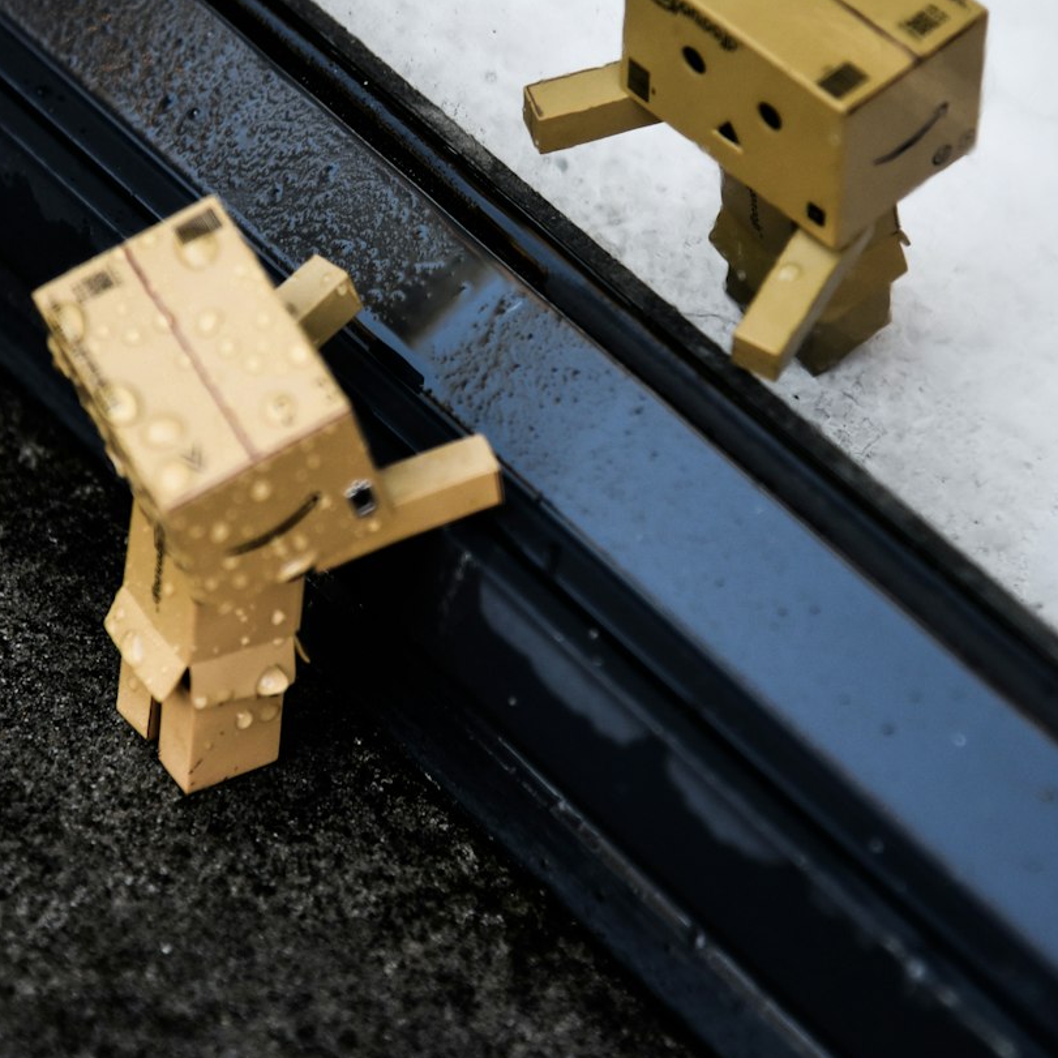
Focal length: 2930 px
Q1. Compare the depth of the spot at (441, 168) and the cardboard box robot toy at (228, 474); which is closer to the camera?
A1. the cardboard box robot toy at (228, 474)

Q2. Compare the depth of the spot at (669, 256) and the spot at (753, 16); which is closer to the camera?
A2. the spot at (753, 16)

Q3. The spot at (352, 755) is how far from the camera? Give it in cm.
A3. about 43.3 centimeters

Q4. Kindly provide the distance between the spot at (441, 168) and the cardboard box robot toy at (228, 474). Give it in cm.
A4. about 9.9 centimeters

